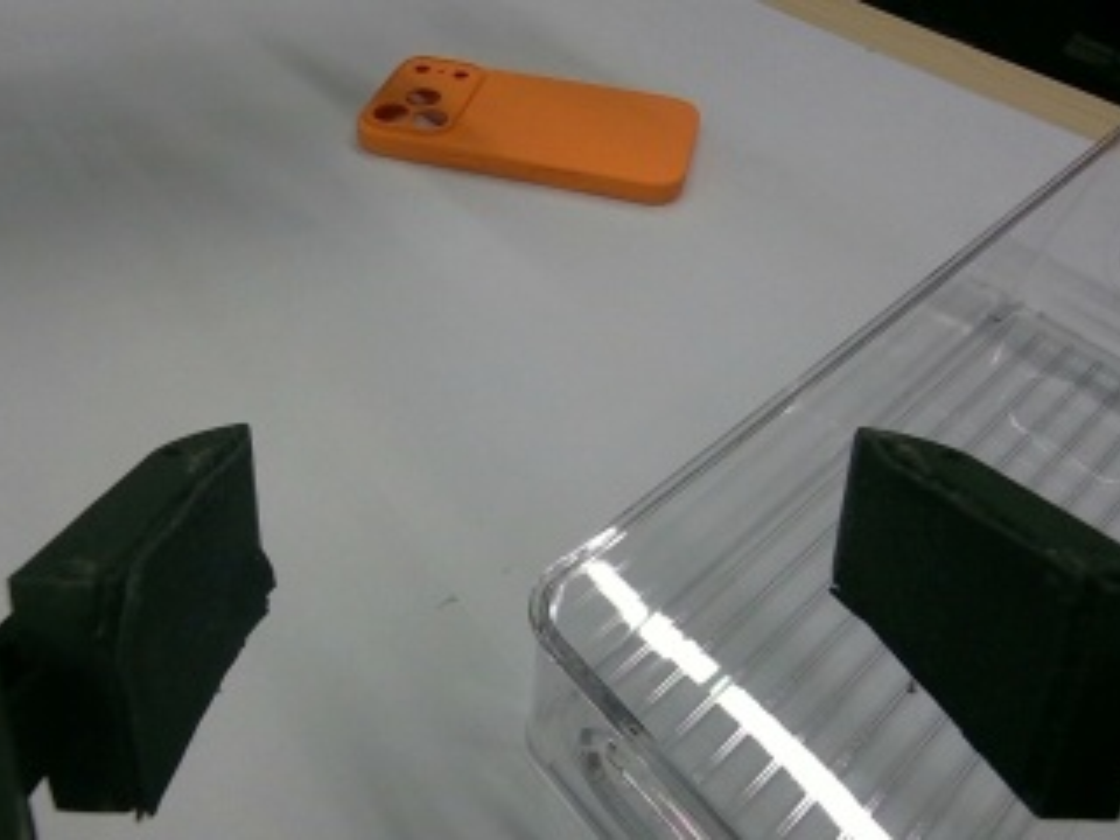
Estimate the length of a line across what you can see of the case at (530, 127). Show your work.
Actual size ≈ 14.9 cm
Edge pixels: (372, 100), (692, 156)
Size in the image = √((692 - 372)² + (156 - 100)²) = 325 px
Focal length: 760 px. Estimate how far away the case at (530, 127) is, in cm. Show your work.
Distance from the camera = focal length × actual size / size in the image = 760 × 14.9 / 325 = 34.8 cm
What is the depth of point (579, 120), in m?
0.345
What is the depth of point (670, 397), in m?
0.259
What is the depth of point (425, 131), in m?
0.340
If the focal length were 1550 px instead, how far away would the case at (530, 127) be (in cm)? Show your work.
Distance from the camera = focal length × actual size / size in the image = 1550 × 14.9 / 325 = 71.1 cm
